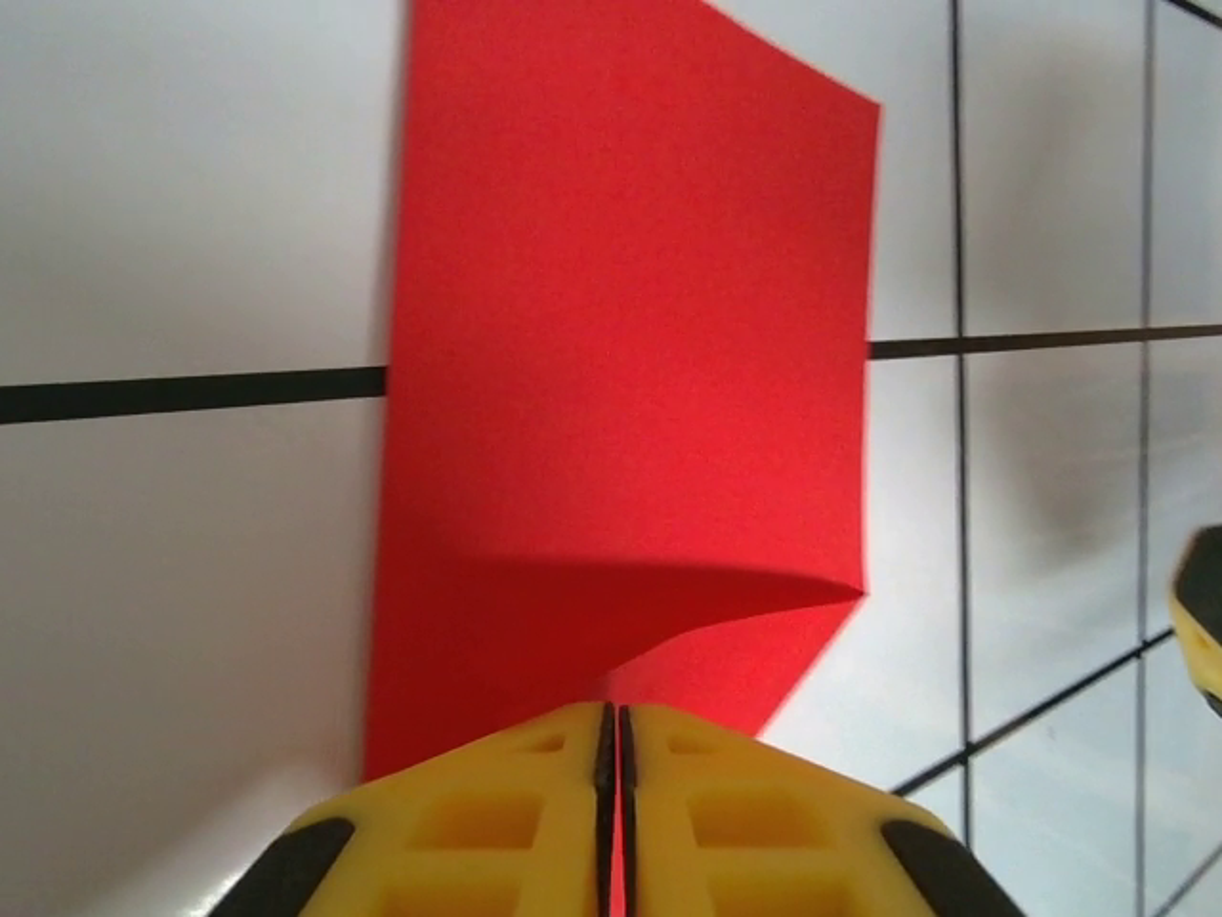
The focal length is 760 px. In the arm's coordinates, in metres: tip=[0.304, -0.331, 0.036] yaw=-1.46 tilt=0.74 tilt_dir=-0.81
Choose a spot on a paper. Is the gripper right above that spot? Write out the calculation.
Paper: at (631, 383)
Spot straight below the gripper: (517, 682)
Offset right in the image ~ 0.020 m
Offset up in the image ~ 0.046 m
Image right, in the arm's axes = (cos(yaw), sin(yaw)) = (cos(-1.46), sin(-1.46)) = (0.111, -0.994)
Image up, in the arm's axes = (-sin(yaw), cos(yaw)) = (0.994, 0.111)
Move = offset right * image right + offset up * image up = 0.020 * (0.111, -0.994) + 0.046 * (0.994, 0.111) = (0.048, -0.015) m
New position = tip + move = (0.304, -0.331) + (0.048, -0.015) = (0.352, -0.346) m
Distance to move = sqrt(0.048**2 + (-0.015)**2) = 0.050 m
Lined up (within 0.02 m)? 0.050 >= 0.02, so no
